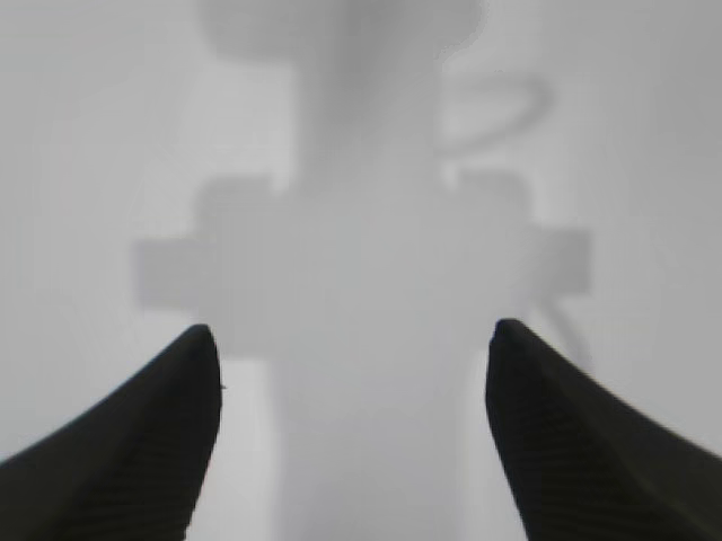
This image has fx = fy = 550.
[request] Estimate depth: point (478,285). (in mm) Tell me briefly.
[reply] That's 186 millimetres.
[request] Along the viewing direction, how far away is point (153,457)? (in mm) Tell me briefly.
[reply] That's 86 millimetres.
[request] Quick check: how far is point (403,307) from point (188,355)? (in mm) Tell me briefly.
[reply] Roughly 95 millimetres.
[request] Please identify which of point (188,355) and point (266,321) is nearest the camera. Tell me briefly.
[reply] Point (188,355) is the nearer one.
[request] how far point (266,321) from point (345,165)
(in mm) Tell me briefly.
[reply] Just about 58 millimetres.
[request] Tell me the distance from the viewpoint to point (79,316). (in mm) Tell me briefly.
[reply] 183 millimetres.
